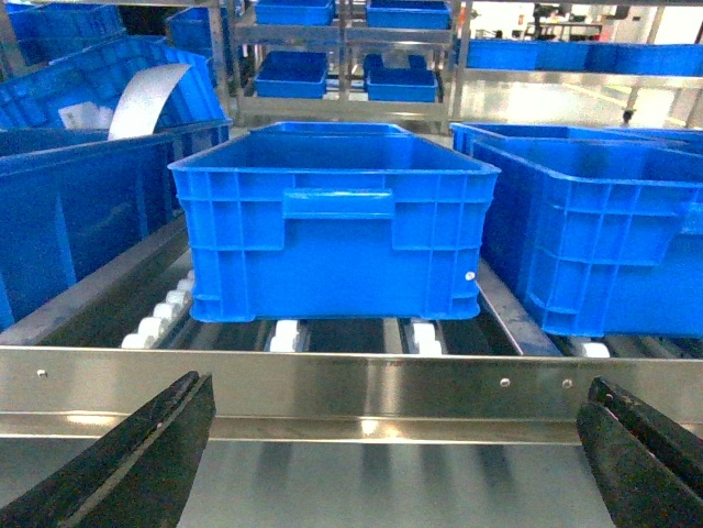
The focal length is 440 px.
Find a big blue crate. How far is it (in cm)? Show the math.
Location: (311, 224)
Endpoints: (187, 227), (481, 224)
Apparent size = sqrt((481 - 187)^2 + (227 - 224)^2) = 294 px
True size: about 28.8 cm
Depth = focal length * true size / apparent size = 440 * 28.8 / 294 = 43.1 cm
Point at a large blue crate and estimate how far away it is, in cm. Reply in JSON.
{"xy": [93, 76], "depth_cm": 79.7}
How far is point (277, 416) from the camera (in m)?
0.402
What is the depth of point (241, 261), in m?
0.440
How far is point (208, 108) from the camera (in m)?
1.048
